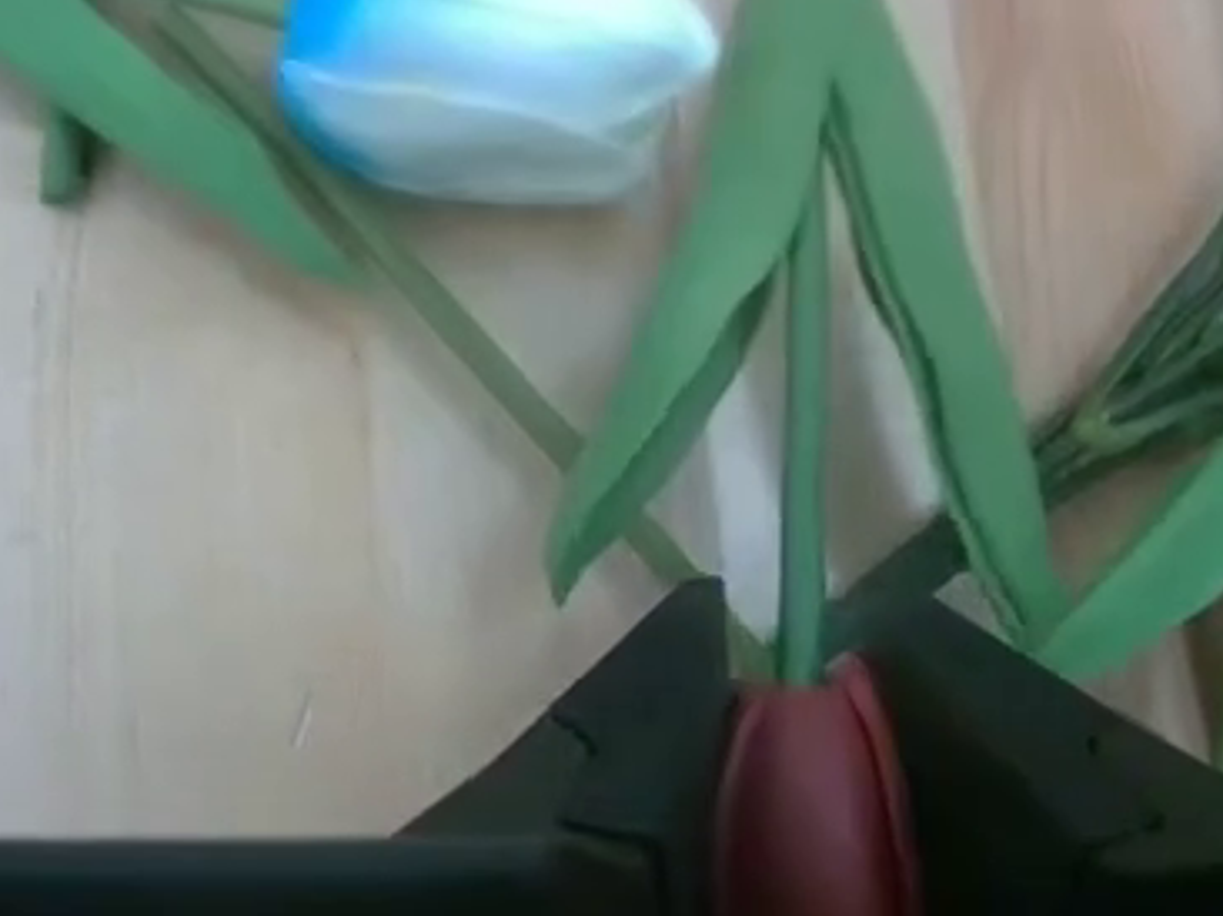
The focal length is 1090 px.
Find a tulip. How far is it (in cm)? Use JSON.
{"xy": [502, 41], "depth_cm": 11.7}
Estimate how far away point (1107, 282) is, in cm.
15.8
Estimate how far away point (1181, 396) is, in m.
0.148
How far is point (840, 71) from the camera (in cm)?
14.1
